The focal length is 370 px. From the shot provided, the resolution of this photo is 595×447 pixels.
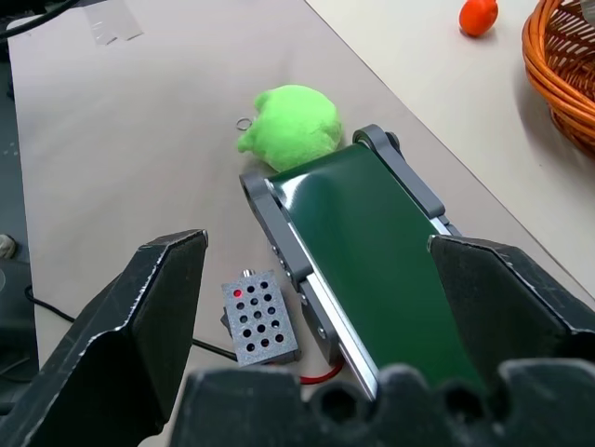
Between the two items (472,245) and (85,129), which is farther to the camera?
(85,129)

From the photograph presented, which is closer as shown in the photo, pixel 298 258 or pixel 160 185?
pixel 298 258

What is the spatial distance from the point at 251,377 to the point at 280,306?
0.21 m

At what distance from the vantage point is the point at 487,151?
0.35 m

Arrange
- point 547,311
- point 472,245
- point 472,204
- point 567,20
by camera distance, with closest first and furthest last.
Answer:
point 547,311
point 472,245
point 472,204
point 567,20

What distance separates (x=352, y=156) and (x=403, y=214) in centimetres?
6.1

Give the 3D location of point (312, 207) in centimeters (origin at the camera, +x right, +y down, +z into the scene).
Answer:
(1.4, -1.1, 25.9)

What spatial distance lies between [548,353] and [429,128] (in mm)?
343

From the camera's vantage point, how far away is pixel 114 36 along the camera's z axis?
1.609 ft

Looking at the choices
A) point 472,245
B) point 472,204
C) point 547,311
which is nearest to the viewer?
point 547,311

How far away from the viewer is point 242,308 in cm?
25.9

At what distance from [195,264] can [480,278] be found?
0.216ft

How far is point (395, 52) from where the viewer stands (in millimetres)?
441

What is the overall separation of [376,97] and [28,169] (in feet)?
1.21

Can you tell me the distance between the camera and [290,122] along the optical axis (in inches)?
12.68

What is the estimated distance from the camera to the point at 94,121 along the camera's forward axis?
40.1 centimetres

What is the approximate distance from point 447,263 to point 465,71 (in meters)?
0.40

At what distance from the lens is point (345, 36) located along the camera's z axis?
0.47 meters

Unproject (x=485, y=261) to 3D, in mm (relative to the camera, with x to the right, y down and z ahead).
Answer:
(40, 8, 76)

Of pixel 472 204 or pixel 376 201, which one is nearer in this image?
pixel 376 201

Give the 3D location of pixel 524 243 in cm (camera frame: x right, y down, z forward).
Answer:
(18.6, 1.7, 29.1)

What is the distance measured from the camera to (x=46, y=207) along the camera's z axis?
1.109 feet

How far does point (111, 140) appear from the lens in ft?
1.26
